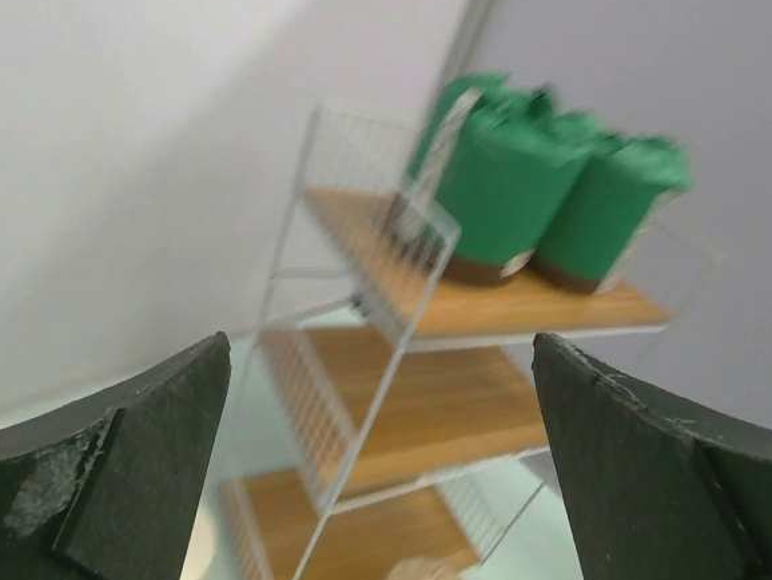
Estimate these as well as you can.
(1) If a robot wrongly reported which side of the bare white roll at pixel <201, 547> the green roll at pixel <631, 175> is on, what did it report, right or left?
Solution: Left.
(2) Sweeping your eyes right to left across the picture, which one do you see second, the bare white roll at pixel <201, 547> or the green roll at pixel <631, 175>?
Solution: The bare white roll.
